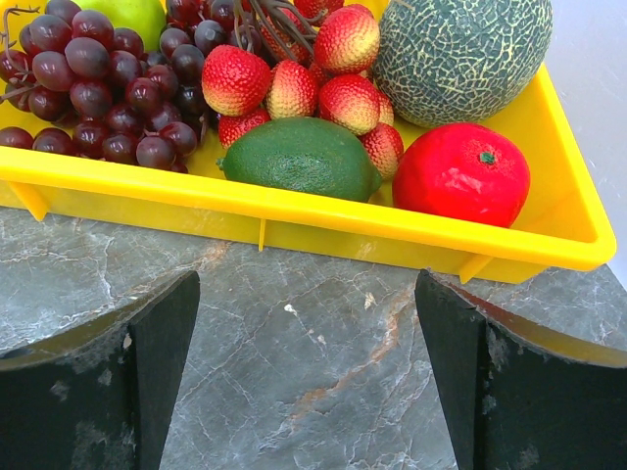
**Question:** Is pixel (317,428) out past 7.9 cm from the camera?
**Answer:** Yes.

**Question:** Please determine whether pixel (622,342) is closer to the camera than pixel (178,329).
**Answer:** No.

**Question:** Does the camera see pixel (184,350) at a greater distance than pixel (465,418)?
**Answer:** Yes.

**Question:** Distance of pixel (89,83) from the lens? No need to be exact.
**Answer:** 21 cm.

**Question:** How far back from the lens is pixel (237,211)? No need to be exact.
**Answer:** 18 cm.

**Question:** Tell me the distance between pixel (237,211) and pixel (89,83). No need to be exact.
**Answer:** 11 cm.

